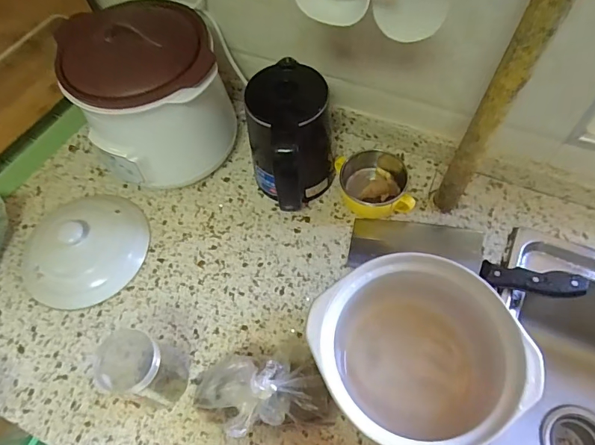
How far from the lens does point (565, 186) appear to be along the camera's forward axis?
0.616 meters

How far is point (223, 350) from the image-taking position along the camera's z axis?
1.837 feet

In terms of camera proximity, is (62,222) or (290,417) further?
(62,222)

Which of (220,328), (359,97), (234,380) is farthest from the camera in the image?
(359,97)

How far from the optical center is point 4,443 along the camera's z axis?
54.6 centimetres

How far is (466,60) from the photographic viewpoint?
53.3 centimetres

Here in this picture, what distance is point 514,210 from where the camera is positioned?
63.1 cm

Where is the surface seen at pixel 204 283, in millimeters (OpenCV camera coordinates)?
(-131, 86, 608)

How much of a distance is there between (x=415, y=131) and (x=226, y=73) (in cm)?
33.2

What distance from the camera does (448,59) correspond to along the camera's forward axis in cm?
54.2

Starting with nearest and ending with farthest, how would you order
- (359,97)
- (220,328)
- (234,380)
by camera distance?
(234,380) → (220,328) → (359,97)

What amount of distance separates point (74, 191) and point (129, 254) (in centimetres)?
17.4

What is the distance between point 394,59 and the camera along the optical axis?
591 millimetres

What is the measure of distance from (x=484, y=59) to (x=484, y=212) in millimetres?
218

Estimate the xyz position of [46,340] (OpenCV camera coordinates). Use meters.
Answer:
(-0.338, 0.159, 0.581)

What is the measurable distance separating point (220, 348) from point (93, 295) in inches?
8.02

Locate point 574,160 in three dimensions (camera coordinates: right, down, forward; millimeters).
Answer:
(374, -83, 582)

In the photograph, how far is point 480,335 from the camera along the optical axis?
1.658 ft

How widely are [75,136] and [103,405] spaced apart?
0.465 meters

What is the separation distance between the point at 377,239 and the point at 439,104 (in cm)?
20.8

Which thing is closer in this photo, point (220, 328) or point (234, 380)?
point (234, 380)

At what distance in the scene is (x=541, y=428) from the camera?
0.675 m

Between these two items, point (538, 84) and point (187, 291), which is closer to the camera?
point (538, 84)
